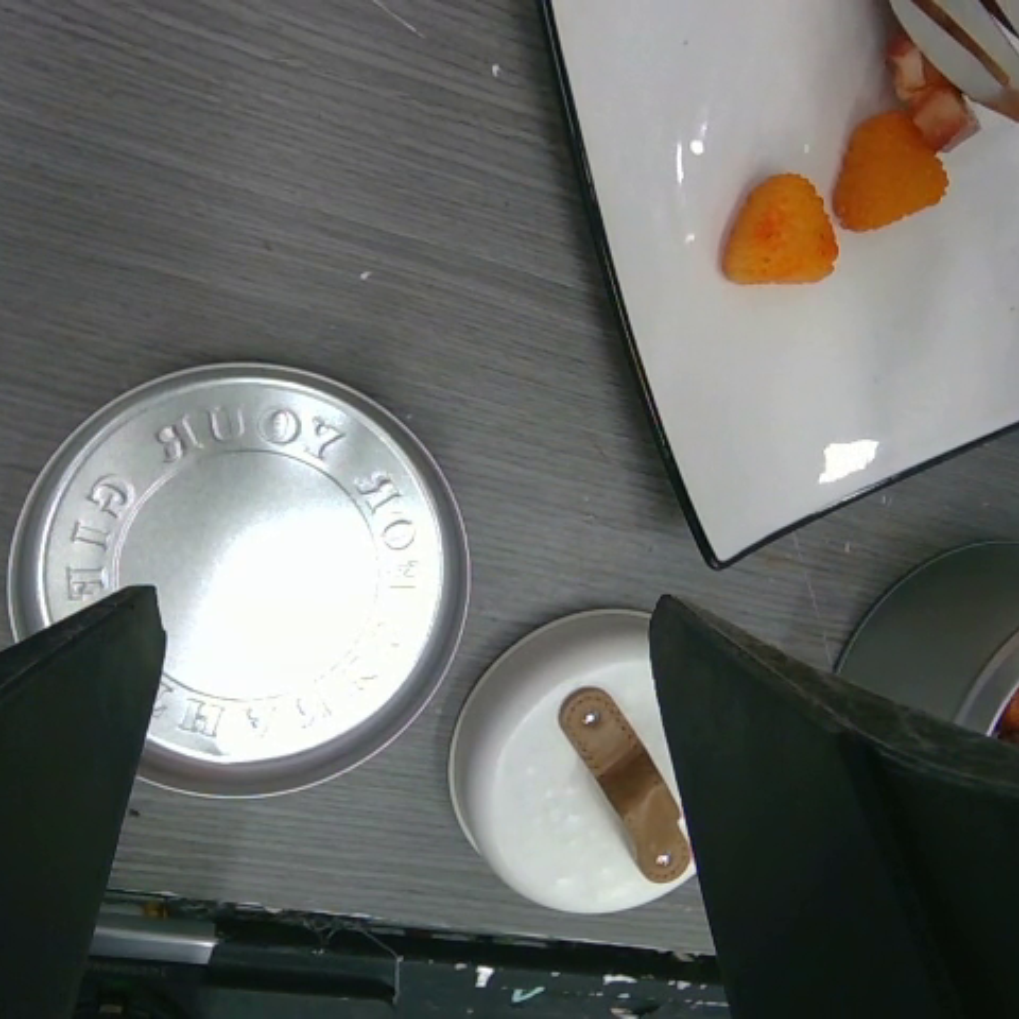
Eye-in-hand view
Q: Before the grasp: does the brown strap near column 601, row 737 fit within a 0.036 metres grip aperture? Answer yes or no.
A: Yes.
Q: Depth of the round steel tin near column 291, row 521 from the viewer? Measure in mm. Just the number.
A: 264
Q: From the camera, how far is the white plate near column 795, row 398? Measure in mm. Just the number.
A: 277
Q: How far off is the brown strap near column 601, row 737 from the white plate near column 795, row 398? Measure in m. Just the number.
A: 0.130
